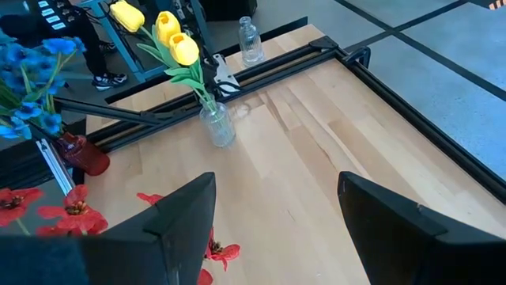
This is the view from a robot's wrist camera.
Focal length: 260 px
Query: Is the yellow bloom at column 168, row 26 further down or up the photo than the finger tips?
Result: Up
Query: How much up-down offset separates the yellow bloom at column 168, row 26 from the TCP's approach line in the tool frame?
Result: Up: 7.7 cm
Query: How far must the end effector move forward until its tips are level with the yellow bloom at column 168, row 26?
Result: 25.8 cm
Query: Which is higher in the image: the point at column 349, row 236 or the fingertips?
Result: The fingertips
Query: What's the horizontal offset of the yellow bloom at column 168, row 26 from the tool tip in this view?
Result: Left: 11.7 cm
